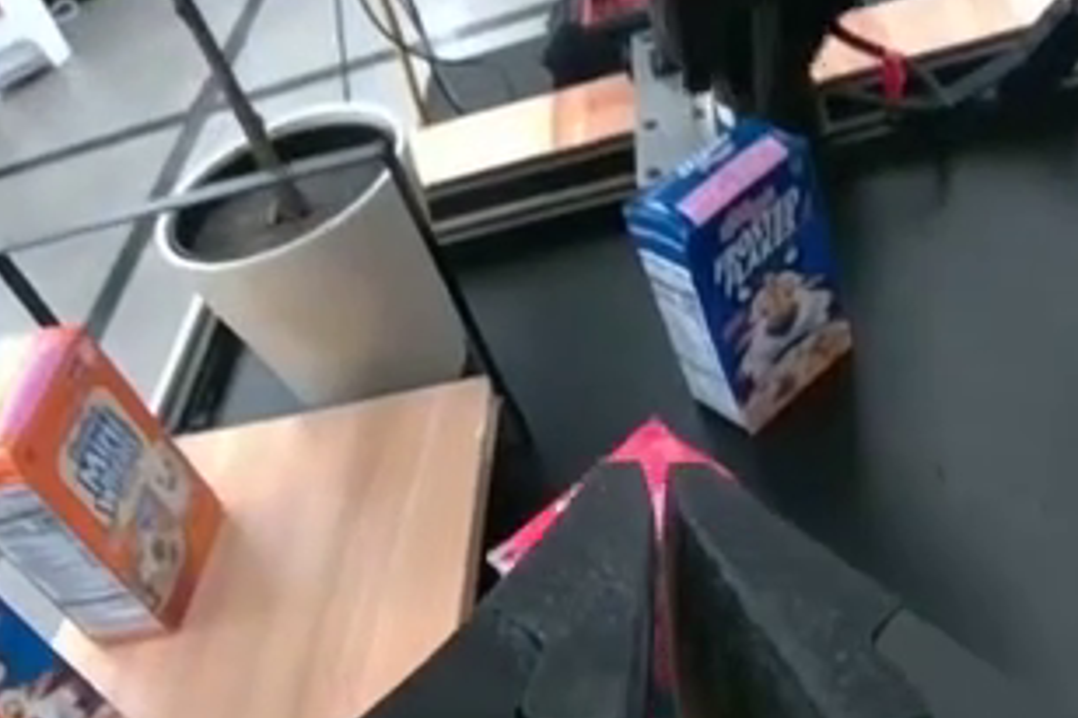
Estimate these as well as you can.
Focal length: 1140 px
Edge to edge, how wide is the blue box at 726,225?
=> Somewhere near 0.079 m.
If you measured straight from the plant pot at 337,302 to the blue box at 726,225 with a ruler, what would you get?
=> ~0.190 m
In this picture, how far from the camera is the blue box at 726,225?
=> It's roughly 0.464 m from the lens.
